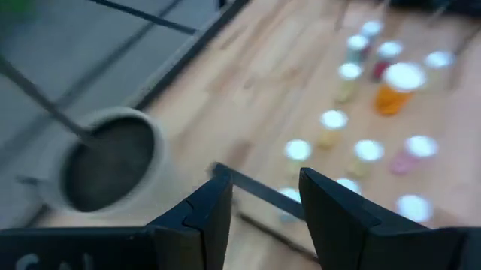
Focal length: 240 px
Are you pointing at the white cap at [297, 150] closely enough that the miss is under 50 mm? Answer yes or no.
no
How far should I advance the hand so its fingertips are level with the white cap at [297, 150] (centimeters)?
Around 16.7 cm forward.
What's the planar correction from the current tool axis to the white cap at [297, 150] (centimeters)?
The in-plane displacement from the gripper axis to the white cap at [297, 150] amounts to 5.4 cm to the right and 5.6 cm down.
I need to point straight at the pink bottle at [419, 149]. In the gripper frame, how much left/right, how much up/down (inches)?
It's 7.4 in to the right and 1.9 in down in the gripper's frame.
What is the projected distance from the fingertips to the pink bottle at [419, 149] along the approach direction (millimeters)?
About 153 mm.
